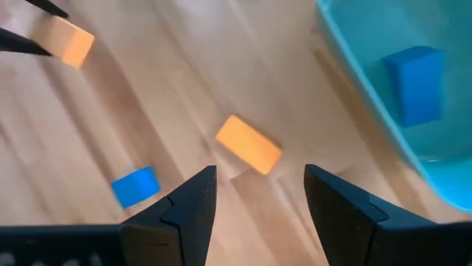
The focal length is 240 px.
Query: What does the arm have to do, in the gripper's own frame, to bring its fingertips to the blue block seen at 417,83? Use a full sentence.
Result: The hand-frame displacement from the fingertips to the blue block seen at 417,83 is 0.135 meters to the right, 0.026 meters up and 0.101 meters forward.
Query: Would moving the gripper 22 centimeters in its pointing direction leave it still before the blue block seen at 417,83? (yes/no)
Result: no
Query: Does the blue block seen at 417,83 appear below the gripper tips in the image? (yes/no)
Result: No.
